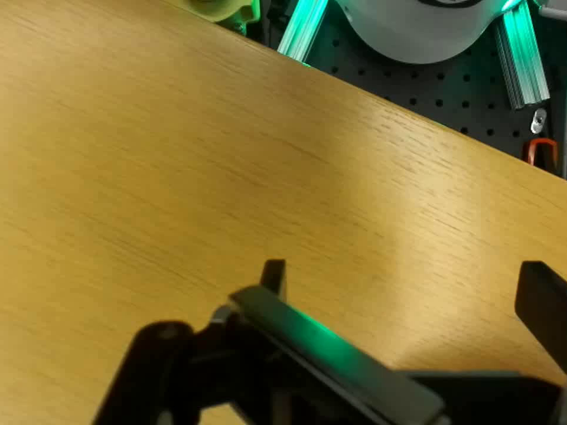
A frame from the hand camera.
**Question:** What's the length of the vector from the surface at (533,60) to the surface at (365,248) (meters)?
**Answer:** 0.277 meters

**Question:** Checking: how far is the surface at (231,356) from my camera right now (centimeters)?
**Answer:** 11.1 centimeters

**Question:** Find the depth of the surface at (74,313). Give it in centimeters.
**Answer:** 27.5 centimeters

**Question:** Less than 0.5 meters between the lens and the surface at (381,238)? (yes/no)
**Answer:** yes

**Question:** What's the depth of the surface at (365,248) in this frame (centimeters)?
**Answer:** 26.4 centimeters

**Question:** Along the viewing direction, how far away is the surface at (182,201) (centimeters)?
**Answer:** 27.1 centimeters

